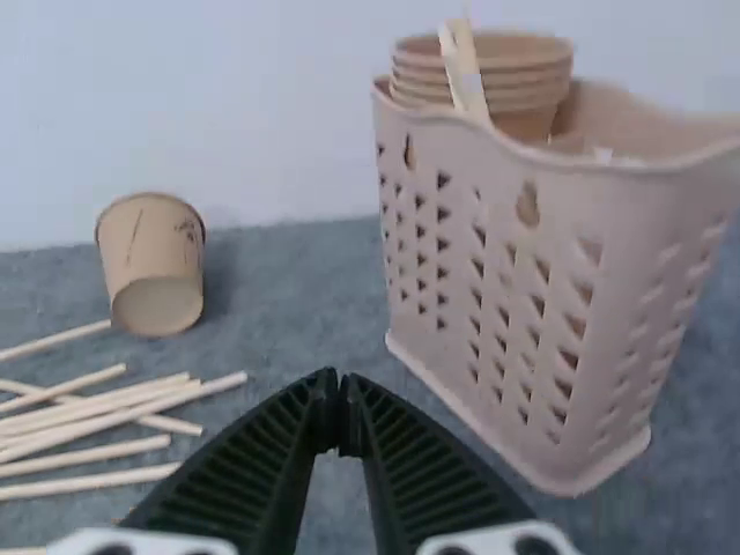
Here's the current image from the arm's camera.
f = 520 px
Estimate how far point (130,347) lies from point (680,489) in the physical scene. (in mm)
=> About 301mm apart.
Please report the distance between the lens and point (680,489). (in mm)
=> Roughly 227mm from the viewpoint.
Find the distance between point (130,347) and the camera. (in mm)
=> The depth is 318mm.
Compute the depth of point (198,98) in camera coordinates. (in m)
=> Roughly 0.403m from the viewpoint.
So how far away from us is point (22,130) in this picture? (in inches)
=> That's 15.9in.
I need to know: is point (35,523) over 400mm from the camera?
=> no
